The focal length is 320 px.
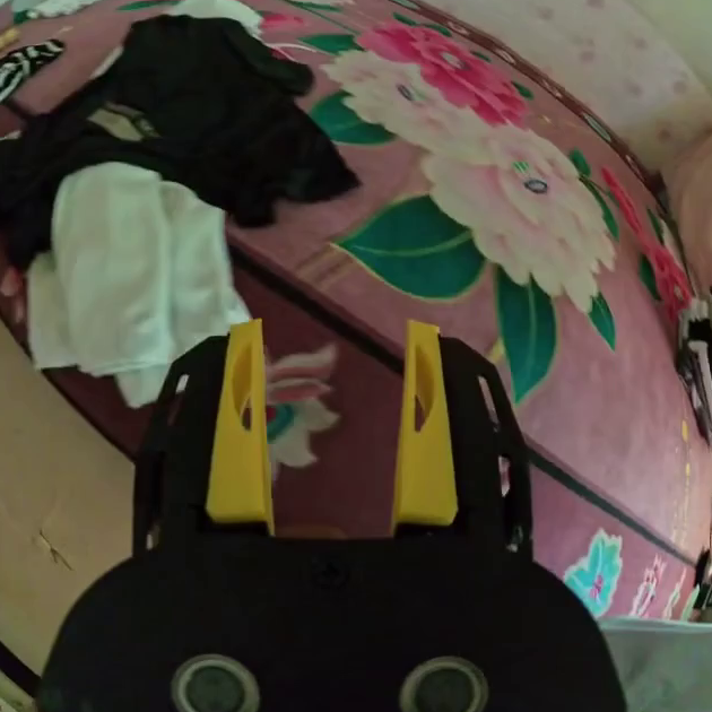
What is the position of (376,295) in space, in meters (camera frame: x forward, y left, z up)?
(0.300, -0.020, 0.058)

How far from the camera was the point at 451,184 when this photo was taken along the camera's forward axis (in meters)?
0.402

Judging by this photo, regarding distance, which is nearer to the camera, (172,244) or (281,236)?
(172,244)

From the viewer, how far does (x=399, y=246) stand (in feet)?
1.077

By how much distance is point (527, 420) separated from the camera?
317mm

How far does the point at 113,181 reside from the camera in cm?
19.9

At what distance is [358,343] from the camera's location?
28.0cm

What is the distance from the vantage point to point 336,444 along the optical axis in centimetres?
25.1

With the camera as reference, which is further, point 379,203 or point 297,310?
point 379,203

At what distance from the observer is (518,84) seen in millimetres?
743

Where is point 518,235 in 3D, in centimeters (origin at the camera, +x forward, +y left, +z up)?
(41.8, -24.4, 17.3)

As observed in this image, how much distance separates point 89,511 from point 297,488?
17.0cm

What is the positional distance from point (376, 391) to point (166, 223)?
23.1 centimetres

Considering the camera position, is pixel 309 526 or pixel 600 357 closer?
pixel 309 526

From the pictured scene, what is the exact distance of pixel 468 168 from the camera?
0.434m

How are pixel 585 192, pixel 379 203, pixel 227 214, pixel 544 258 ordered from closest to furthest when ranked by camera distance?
1. pixel 227 214
2. pixel 379 203
3. pixel 544 258
4. pixel 585 192

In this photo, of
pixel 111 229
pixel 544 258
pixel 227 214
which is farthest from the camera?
pixel 544 258

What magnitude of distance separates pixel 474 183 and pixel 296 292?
1.137 feet

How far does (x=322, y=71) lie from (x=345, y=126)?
0.183 m

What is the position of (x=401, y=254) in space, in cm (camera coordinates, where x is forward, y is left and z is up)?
(32.6, -5.0, 10.7)

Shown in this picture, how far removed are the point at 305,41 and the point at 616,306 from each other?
80.0 centimetres

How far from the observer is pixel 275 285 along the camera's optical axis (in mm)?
269

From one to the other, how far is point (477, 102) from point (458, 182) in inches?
14.85
